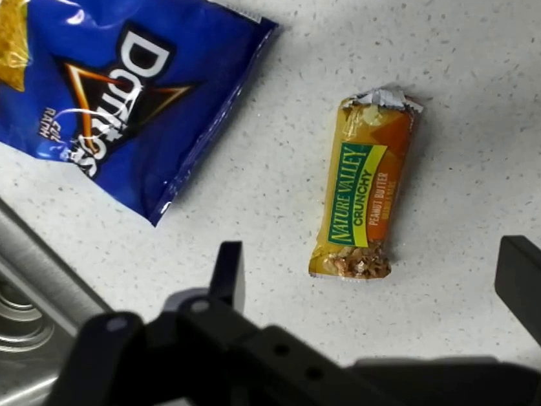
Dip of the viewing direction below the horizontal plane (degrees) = 60
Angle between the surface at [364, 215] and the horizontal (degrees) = 4
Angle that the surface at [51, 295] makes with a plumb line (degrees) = 89
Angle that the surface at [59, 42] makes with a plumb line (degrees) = 74
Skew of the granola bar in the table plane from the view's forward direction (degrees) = 1
